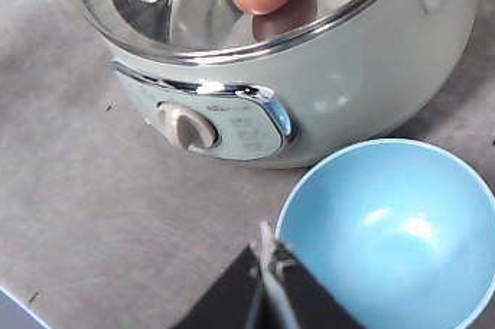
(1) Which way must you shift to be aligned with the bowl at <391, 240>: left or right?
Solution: right
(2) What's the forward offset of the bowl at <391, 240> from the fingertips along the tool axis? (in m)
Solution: 0.225
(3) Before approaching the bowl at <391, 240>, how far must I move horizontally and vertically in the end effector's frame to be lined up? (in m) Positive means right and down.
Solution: (0.076, 0.129)
